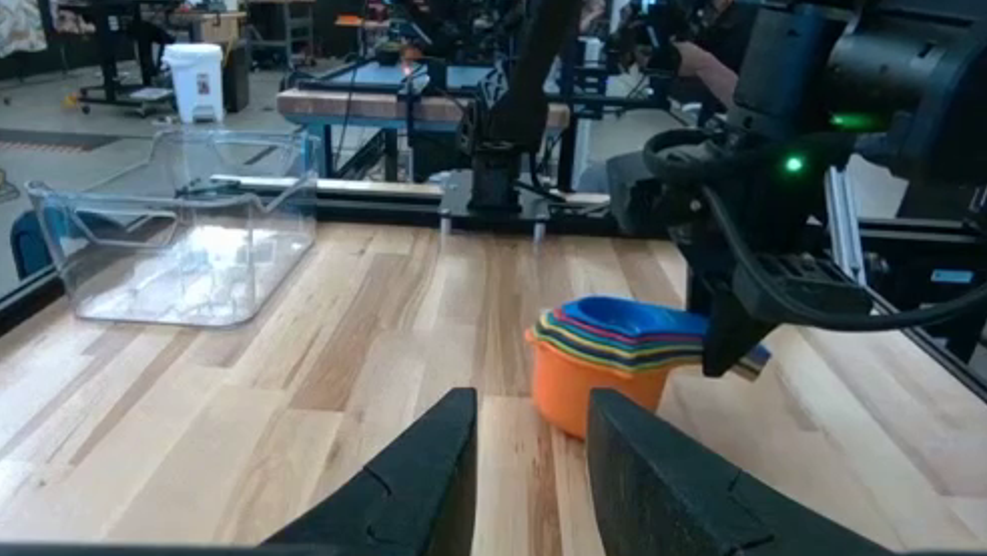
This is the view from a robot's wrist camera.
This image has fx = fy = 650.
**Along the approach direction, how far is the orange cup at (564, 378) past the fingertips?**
~25.2 cm

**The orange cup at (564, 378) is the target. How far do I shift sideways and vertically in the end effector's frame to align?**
right by 3.8 cm, down by 11.7 cm

